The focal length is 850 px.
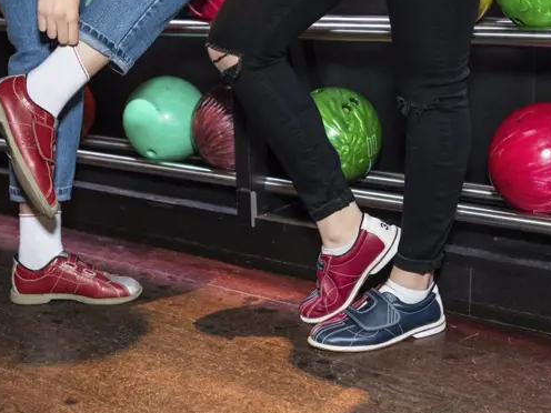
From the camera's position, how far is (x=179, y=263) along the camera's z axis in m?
2.21

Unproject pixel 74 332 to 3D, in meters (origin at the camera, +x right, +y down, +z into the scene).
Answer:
(-0.42, 0.27, 1.77)

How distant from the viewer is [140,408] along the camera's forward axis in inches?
56.8

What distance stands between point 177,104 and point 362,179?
1.73 feet

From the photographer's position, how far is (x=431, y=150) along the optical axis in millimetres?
1528

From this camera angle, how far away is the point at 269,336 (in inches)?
68.6

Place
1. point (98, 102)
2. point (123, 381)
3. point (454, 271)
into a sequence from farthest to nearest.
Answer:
point (98, 102), point (454, 271), point (123, 381)

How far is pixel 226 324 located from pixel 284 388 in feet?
1.08

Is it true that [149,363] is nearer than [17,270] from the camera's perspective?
Yes

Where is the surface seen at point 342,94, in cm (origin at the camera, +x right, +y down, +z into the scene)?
(16, -27, 202)

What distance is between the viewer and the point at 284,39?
1.57 m

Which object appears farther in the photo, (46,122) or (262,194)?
(262,194)

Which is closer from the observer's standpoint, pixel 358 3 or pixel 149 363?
pixel 149 363

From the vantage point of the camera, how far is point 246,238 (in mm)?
2162

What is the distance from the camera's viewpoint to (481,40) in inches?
68.8

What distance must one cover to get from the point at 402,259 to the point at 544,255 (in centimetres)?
41

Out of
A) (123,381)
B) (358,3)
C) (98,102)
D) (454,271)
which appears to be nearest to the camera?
(123,381)

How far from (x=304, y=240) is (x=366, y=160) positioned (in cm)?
24

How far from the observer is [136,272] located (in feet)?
7.05

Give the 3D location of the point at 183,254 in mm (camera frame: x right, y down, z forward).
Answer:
(-248, 131, 2283)

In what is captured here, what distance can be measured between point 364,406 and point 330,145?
520 millimetres

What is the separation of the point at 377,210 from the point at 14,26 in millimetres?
957

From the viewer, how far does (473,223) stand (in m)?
2.06
